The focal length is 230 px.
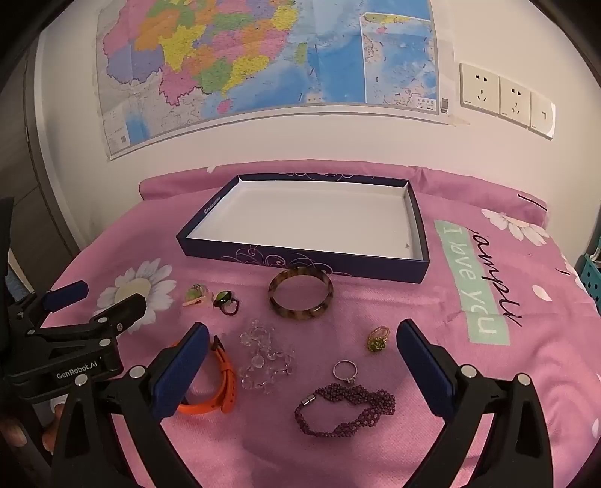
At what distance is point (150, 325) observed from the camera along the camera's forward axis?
198 millimetres

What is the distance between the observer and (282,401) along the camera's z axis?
14.2 centimetres

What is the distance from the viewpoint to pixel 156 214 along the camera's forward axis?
1.322 ft

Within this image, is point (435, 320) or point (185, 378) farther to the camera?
point (435, 320)

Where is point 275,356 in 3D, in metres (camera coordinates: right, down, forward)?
(-0.021, 0.077, 0.171)

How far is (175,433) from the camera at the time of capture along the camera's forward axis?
0.12 m

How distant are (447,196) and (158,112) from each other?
2.217 ft

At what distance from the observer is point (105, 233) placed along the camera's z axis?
0.38m

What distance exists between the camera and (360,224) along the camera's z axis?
294mm

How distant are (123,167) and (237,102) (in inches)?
18.63

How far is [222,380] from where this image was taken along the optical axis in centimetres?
14.2

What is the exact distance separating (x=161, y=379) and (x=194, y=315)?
6.34 inches

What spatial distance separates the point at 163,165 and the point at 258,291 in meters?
0.51

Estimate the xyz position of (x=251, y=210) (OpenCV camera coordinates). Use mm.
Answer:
(-77, -76, 345)

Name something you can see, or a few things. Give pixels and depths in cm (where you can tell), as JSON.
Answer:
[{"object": "silver ring", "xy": [346, 370]}, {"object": "pink floral bedspread", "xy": [376, 462]}, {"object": "shallow navy box", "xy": [301, 259], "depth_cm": 23.3}, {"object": "clear crystal bracelet", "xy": [265, 357]}, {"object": "orange strap bracelet", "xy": [225, 384]}, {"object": "tortoiseshell bangle", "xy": [301, 293]}]

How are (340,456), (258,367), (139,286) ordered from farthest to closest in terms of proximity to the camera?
(139,286) → (258,367) → (340,456)

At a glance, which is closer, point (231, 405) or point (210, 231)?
point (231, 405)

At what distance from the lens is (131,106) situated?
0.39 metres
